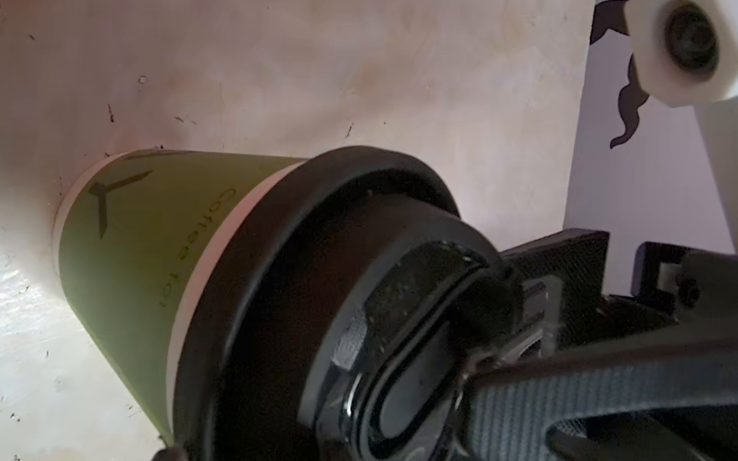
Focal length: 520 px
Input: Work out how far the spot at pixel column 601, row 164 is from the camera's viewpoint. (Unit: cm) Return JSON.
Output: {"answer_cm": 62.7}
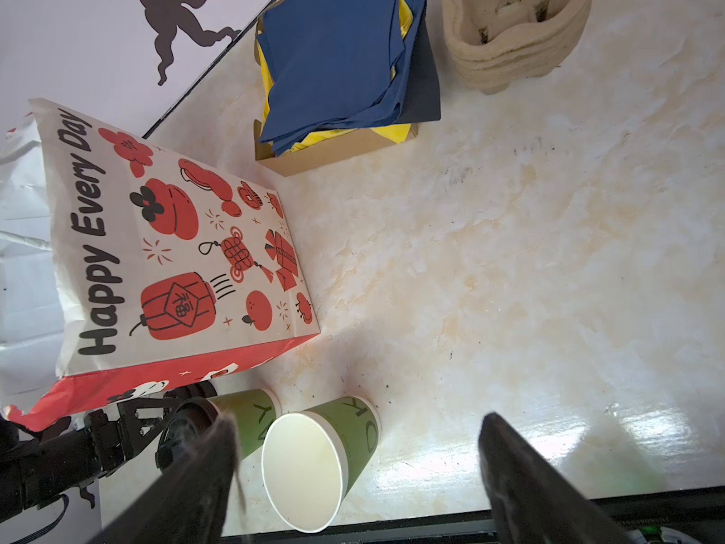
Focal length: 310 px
Input: Work out how far the spot at pixel column 247, row 488 is from the camera's viewpoint. (Unit: cm) Return JSON.
Output: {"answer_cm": 44.2}
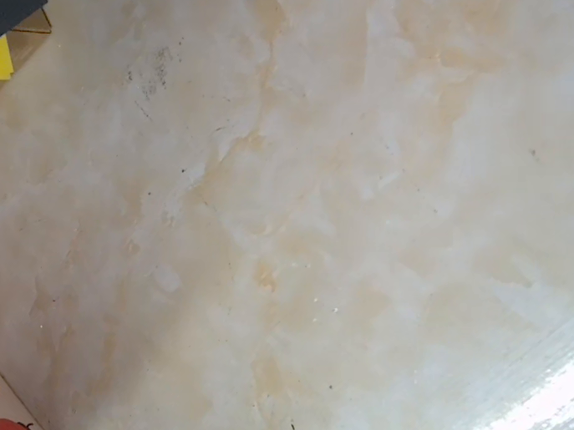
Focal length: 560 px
Input: Work out how far the spot at pixel column 200, row 211 is from the camera's viewpoint. (Unit: cm) Return JSON.
Output: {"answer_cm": 28.0}
